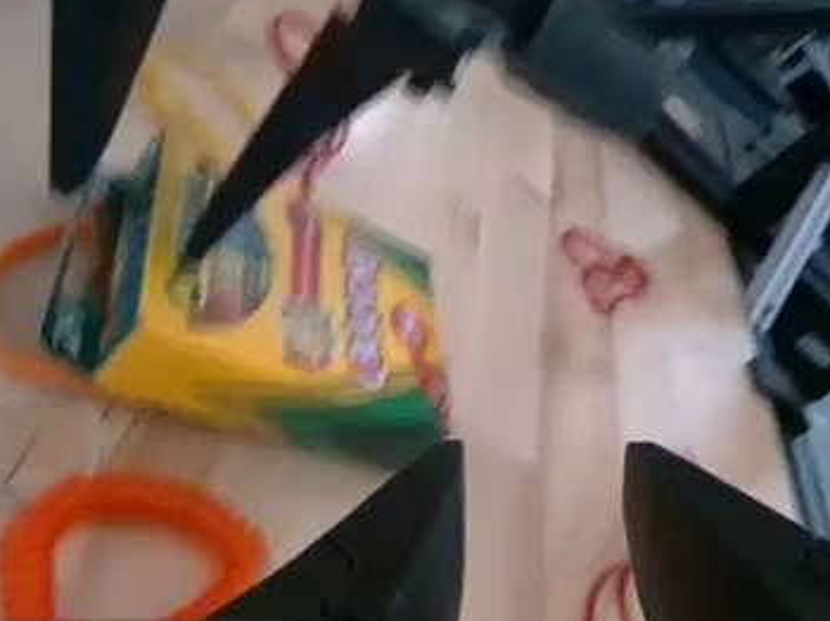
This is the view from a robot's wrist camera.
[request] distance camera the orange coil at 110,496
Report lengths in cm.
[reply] 17.4 centimeters.
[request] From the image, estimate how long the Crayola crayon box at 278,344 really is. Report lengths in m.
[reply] 0.102 meters.
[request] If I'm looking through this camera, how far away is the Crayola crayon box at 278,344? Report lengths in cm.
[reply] 19.4 centimeters.
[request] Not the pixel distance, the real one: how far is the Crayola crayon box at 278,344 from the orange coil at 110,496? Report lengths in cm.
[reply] 5.2 centimeters.
